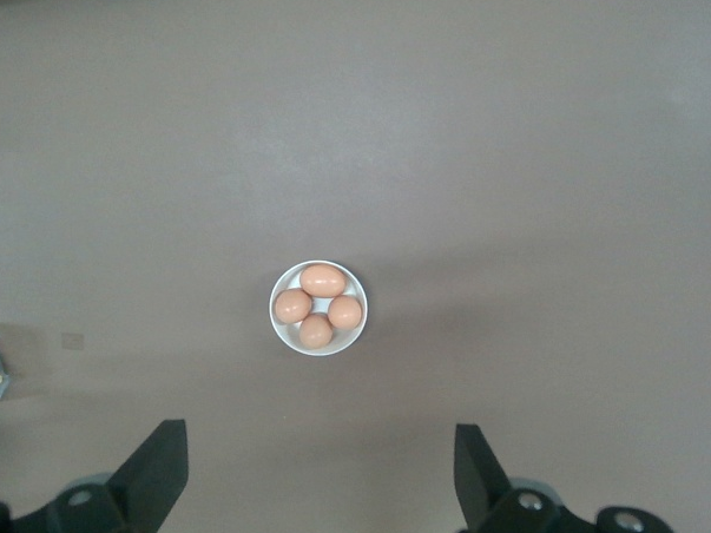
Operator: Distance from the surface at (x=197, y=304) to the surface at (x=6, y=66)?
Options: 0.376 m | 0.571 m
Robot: 0.376 m
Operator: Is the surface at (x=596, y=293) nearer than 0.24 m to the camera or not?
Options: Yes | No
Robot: No
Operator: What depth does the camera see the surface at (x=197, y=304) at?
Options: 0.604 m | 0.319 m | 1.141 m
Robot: 0.604 m
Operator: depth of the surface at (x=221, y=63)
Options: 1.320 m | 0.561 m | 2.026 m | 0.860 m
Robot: 0.561 m
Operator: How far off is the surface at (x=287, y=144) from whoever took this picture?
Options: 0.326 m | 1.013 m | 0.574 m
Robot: 0.574 m
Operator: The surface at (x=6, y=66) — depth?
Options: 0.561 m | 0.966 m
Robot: 0.561 m
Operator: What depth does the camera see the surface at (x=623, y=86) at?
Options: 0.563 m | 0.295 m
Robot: 0.563 m
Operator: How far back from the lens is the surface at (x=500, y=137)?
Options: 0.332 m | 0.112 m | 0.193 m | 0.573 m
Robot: 0.573 m
